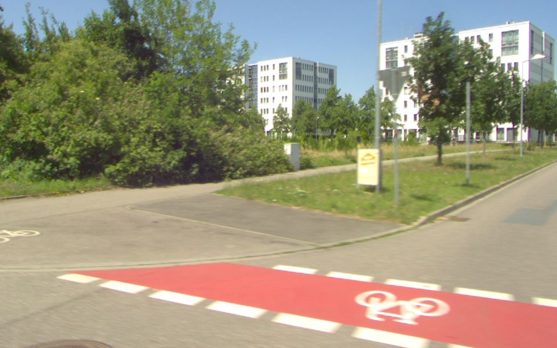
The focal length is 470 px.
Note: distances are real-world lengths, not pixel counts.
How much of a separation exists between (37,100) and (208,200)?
7.03 metres

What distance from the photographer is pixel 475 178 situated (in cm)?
1775

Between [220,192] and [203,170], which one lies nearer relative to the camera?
[220,192]

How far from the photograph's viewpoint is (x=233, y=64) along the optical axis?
19.2 metres

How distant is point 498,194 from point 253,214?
29.2ft

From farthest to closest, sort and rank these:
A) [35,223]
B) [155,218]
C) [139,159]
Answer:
[139,159] > [155,218] > [35,223]

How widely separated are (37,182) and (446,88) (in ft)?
56.6

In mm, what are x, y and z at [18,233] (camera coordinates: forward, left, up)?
(7292, 4301, -964)

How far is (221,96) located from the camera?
2011 centimetres

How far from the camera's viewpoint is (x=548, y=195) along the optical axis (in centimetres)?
1499

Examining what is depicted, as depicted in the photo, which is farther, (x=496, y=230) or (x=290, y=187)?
(x=290, y=187)

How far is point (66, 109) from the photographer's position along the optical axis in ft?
45.4

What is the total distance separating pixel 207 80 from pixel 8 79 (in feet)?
25.0

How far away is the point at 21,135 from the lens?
13.0 m

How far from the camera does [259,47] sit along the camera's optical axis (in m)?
21.3

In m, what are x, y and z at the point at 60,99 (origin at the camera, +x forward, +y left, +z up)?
(14.39, 7.12, 2.33)

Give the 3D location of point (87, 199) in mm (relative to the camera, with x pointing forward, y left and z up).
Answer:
(11046, 4699, -621)

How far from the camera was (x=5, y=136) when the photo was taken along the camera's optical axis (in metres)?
14.5

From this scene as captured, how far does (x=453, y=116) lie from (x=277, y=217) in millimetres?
14247

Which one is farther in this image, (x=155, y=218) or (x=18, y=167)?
(x=18, y=167)

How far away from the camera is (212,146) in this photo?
16.5 meters

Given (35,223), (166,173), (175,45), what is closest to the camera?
(35,223)

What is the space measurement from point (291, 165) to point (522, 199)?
29.3 ft
